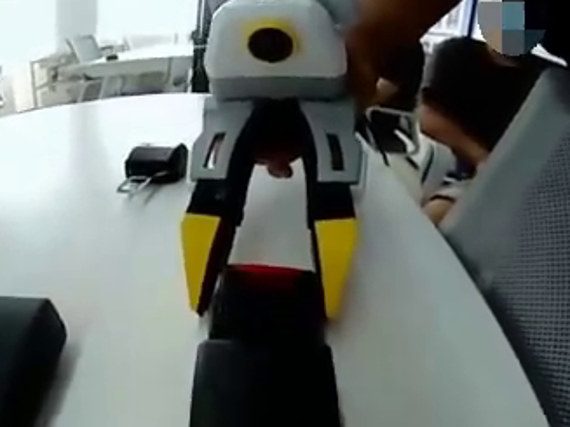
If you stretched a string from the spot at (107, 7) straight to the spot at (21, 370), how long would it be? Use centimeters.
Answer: ~492.9 cm
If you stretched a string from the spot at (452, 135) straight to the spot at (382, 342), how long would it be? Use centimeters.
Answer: ~96.4 cm
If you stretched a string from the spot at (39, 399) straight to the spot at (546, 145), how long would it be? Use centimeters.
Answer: ~33.4 cm
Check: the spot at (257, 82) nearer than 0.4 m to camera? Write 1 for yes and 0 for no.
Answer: 1
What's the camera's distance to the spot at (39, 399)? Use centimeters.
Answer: ~11.4 cm
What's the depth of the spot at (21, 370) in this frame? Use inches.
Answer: ~4.2 in
